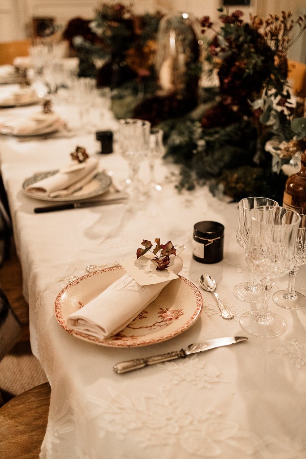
Input: What's the overall length of the crystal wine glass at column 269, row 263?
Output: I make the crystal wine glass at column 269, row 263 about 0.20 metres.
Input: The silver knife at column 176, row 354 and the small black container at column 208, row 242: which of them is farther from the lens?
Output: The small black container sits farther back.
Input: How far should the jaws open to grab the small black container at column 208, row 242?
Output: I'd put it at 0.06 metres.
Input: Camera-to-pink transferware plate at column 146, row 322 range?
Output: The camera is 1.07 metres from the pink transferware plate at column 146, row 322.
Input: the crystal wine glass at column 269, row 263 how wide
Output: Best guess: 0.07 metres.
Input: How long is it, the pink transferware plate at column 146, row 322?
Output: I'd guess 0.23 metres.
Input: What's the z-distance of the silver spoon at column 211, row 288 from the camera?
Output: About 1.18 metres from the camera.
